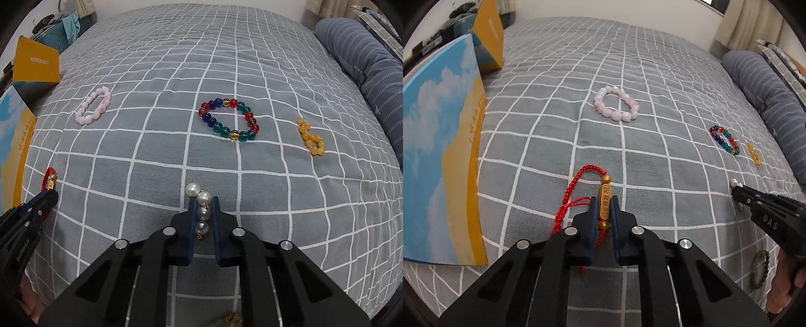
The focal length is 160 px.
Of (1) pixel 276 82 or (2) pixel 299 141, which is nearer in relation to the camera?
(2) pixel 299 141

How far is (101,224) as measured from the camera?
111 mm

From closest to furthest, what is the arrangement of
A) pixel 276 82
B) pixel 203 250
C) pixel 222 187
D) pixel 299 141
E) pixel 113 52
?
1. pixel 203 250
2. pixel 222 187
3. pixel 299 141
4. pixel 276 82
5. pixel 113 52

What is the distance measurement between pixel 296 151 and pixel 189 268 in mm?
158

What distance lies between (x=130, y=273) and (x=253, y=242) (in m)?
0.064

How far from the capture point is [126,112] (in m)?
0.170

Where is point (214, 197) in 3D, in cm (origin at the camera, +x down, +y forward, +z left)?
(2.6, 11.8, -0.7)

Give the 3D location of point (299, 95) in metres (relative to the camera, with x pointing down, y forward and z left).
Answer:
(-0.113, 0.205, -0.155)

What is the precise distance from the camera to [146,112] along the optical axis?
0.555 ft

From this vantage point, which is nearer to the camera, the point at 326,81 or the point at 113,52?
the point at 326,81

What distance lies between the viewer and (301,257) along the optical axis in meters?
0.053

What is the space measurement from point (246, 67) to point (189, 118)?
17.9cm

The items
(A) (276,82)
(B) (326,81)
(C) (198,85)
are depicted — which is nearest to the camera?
(C) (198,85)

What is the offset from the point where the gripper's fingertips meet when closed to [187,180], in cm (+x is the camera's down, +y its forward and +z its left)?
(-2.3, 0.3, 1.6)

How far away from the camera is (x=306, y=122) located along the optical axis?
0.171 meters

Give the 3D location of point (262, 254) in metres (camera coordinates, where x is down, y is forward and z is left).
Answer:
(0.041, 0.059, -0.026)

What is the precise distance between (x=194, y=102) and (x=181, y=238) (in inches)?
6.08

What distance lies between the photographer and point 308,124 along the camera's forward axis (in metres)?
0.168

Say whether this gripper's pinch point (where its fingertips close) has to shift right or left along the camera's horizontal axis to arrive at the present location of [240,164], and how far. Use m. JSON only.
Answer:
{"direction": "right", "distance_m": 0.031}

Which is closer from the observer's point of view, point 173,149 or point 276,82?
point 173,149

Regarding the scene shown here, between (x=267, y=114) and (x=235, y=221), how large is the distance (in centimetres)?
14.0

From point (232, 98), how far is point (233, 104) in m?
0.015

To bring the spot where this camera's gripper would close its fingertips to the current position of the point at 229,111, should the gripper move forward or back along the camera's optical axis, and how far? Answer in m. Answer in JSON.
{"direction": "forward", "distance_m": 0.045}

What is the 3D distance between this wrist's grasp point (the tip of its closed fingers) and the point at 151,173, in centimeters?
5.7

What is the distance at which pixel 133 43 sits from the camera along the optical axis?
0.325 meters

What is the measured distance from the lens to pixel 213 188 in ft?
0.426

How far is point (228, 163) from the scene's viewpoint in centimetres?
14.1
